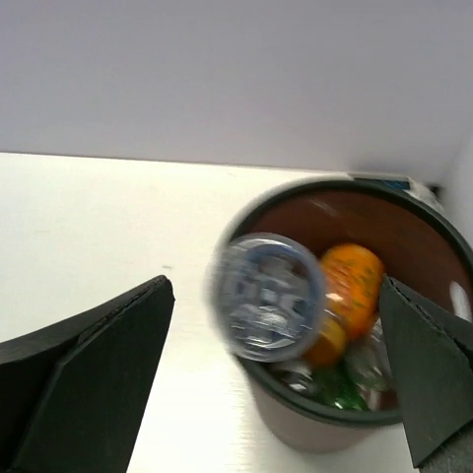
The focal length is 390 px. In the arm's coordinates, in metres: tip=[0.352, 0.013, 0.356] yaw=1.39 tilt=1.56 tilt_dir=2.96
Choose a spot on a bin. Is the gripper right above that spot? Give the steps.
Bin: at (424, 251)
Where the gripper would land: (275, 375)
Gap right in the image ≈ 0.120 m
Gap up in the image ≈ 0.115 m
Image right, in the arm's axes = (cos(yaw), sin(yaw)) = (cos(1.39), sin(1.39)) = (0.180, 0.984)
Image up, in the arm's axes = (-sin(yaw), cos(yaw)) = (-0.984, 0.180)
Move = gap right × image right + gap up × image up = 0.120 × (0.180, 0.984) + 0.115 × (-0.984, 0.180) = (-0.092, 0.139) m
Goal = tip + move = (0.352, 0.013) + (-0.092, 0.139) = (0.260, 0.152) m
Length of the move = √((-0.092)² + 0.139²) = 0.167 m
Lined up (within 0.02 m)? 0.167 ≥ 0.02, so no
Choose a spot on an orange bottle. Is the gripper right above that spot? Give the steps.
Orange bottle: at (354, 271)
Where the gripper would land: (275, 375)
Gap right in the image ≈ 0.066 m
Gap up in the image ≈ 0.115 m
Image right, in the arm's axes = (cos(yaw), sin(yaw)) = (cos(1.39), sin(1.39)) = (0.180, 0.984)
Image up, in the arm's axes = (-sin(yaw), cos(yaw)) = (-0.984, 0.180)
Move = gap right × image right + gap up × image up = 0.066 × (0.180, 0.984) + 0.115 × (-0.984, 0.180) = (-0.101, 0.086) m
Goal = tip + move = (0.352, 0.013) + (-0.101, 0.086) = (0.251, 0.099) m
Length of the move = √((-0.101)² + 0.086²) = 0.133 m
Lined up (within 0.02 m)? 0.133 ≥ 0.02, so no
